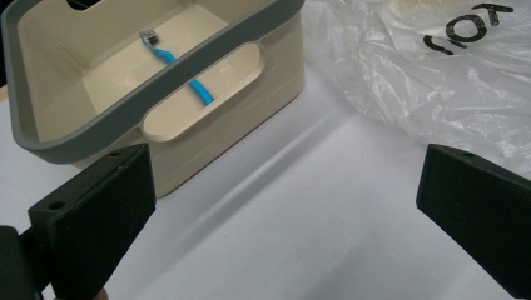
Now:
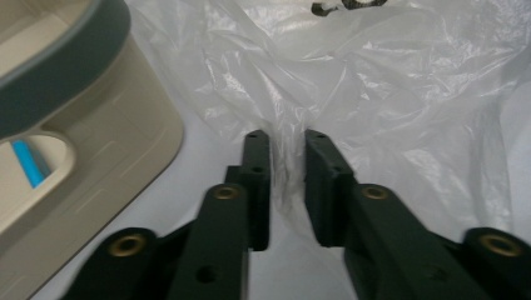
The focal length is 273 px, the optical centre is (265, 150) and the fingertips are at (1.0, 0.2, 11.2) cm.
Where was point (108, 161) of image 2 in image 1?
[272, 78]
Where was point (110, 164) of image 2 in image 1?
[273, 80]
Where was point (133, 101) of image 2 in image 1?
[295, 41]
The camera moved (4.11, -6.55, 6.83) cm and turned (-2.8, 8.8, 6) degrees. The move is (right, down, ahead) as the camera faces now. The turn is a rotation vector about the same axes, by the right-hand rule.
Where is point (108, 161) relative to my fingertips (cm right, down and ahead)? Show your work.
Same point in image 1: (272, 78)
Lens distortion: small
With the camera's turn undone = (272, 78) rotated by (2.8, -8.8, -6) degrees = (221, 65)
Shift in x = 221 - 108 = 113 px
Pixels from centre = 221 - 265 = -44 px
Depth = (focal length * move right - pixels from centre * move ahead) / shift = (273 * 4.11 - (-44) * 6.83) / 113 = (1122.03 - (-300.52)) / 113 = 1422.55 / 113 = 12.6 cm
Right of the camera = (x - centre x) * depth / focal length = (108 - 265) * 12.6 / 273 = -7.2 cm
Down from the camera = (y - centre y) * depth / focal length = (161 - 150) * 12.6 / 273 = 0.5 cm
From the fingertips = (right, down, depth) - fingertips = (-7.2, 0.5, 12.6) - (1.0, 0.2, 11.2) = (-8.2, 0.3, 1.4) cm
Between the fingers? no
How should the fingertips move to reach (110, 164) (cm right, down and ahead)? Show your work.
Same point in image 1: (273, 80)
Lens distortion: small
With the camera's turn undone = (273, 80) rotated by (2.8, -8.8, -6) degrees = (222, 67)
Shift in x = 222 - 110 = 112 px
Pixels from centre = 222 - 265 = -43 px
Depth = (focal length * move right - pixels from centre * move ahead) / shift = (273 * 4.11 - (-43) * 6.83) / 112 = (1122.03 - (-293.69)) / 112 = 1415.72 / 112 = 12.6 cm
Right of the camera = (x - centre x) * depth / focal length = (110 - 265) * 12.6 / 273 = -7.2 cm
Down from the camera = (y - centre y) * depth / focal length = (164 - 150) * 12.6 / 273 = 0.6 cm
From the fingertips = (right, down, depth) - fingertips = (-7.2, 0.6, 12.6) - (1.0, 0.2, 11.2) = (-8.2, 0.4, 1.4) cm
Between the fingers? no
